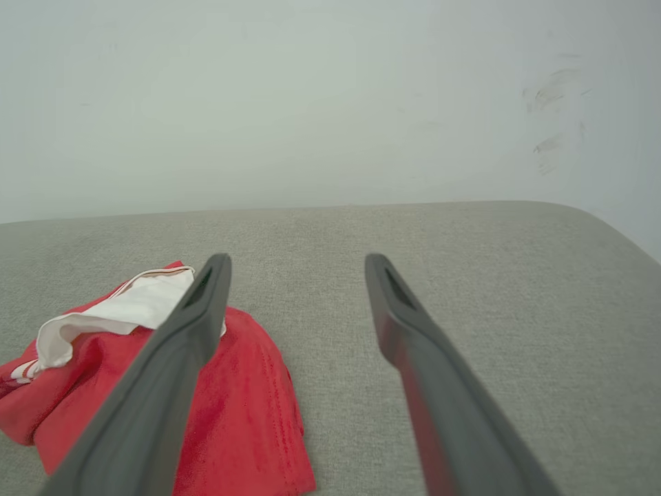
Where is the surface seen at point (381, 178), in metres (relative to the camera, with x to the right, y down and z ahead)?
(0.097, -0.135, 0.664)

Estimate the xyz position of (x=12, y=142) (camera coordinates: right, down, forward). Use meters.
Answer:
(-0.682, -0.227, 0.630)

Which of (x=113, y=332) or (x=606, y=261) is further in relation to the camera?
(x=606, y=261)

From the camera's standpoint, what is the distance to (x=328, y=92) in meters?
0.581

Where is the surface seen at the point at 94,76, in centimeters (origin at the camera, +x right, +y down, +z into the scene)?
(-43.5, -31.8, 56.4)

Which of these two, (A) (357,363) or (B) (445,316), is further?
(B) (445,316)

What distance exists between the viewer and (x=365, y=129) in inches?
24.18

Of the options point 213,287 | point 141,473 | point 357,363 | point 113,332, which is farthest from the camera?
point 357,363

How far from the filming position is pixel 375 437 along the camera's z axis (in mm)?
222

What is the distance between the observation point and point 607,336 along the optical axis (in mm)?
287

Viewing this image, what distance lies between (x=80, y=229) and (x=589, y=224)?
715 mm

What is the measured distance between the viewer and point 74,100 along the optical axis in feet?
1.922

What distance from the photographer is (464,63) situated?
0.557 meters

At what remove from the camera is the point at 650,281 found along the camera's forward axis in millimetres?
351

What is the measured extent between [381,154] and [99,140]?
1.853 feet

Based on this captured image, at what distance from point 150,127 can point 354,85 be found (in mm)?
394

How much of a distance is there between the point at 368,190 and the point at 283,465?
551mm

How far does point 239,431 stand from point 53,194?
2.605ft

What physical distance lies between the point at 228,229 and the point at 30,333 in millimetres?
243

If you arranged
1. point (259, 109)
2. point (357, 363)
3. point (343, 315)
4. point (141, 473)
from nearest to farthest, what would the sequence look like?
point (141, 473), point (357, 363), point (343, 315), point (259, 109)

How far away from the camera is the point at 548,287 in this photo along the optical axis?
0.337m

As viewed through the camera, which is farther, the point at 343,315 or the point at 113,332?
the point at 343,315

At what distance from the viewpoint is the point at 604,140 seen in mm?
619
